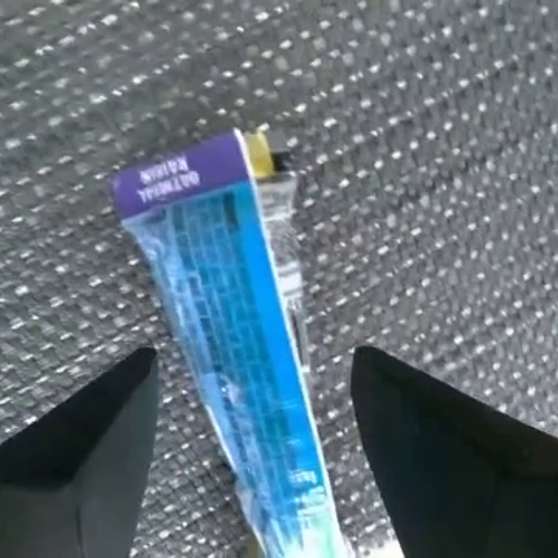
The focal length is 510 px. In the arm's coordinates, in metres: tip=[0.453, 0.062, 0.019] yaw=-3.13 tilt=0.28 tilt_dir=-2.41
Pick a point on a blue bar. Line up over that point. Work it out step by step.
Blue bar: at (237, 295)
Where the gripper would land: (256, 367)
Error right in the image ≈ -0.004 m
Error up in the image ≈ 0.016 m
Image right, in the arm's axes = (cos(yaw), sin(yaw)) = (cos(-3.13), sin(-3.13)) = (-1.000, -0.012)
Image up, in the arm's axes = (-sin(yaw), cos(yaw)) = (0.012, -1.000)
Move = error right × image right + error up × image up = -0.004 × (-1.000, -0.012) + 0.016 × (0.012, -1.000) = (0.004, -0.016) m
New position = tip + move = (0.453, 0.062) + (0.004, -0.016) = (0.457, 0.046) m
Length of the move = √(0.004² + (-0.016)²) = 0.016 m
Lined up already (within 0.02 m)? 0.016 < 0.02, so yes
